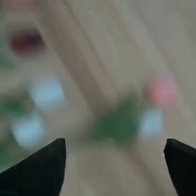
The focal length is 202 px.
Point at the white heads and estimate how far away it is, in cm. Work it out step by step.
Location: (48, 94)
Edge pixels: (42, 79), (52, 110)
Size in pixels = √((52 − 42)² + (110 − 79)²) = 33 px
Actual size ≈ 4.6 cm
Depth = focal length × actual size ÷ size in pixels = 202 × 4.6 ÷ 33 = 28.2 cm
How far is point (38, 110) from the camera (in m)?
0.289
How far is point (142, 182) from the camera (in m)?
0.317
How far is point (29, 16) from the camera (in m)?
0.281
